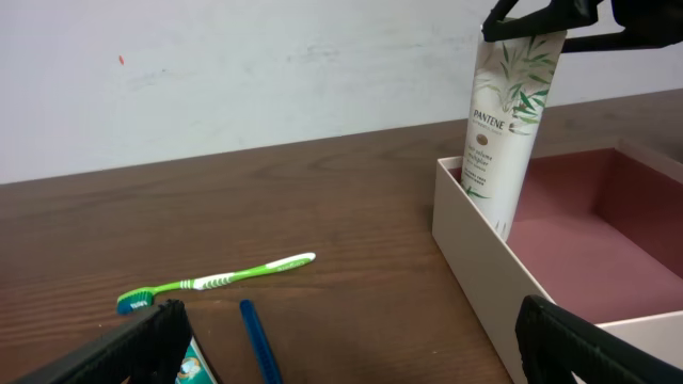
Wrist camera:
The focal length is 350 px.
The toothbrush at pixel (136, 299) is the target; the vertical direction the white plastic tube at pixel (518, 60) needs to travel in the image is down.
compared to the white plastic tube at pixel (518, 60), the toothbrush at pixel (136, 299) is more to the left in this shot.
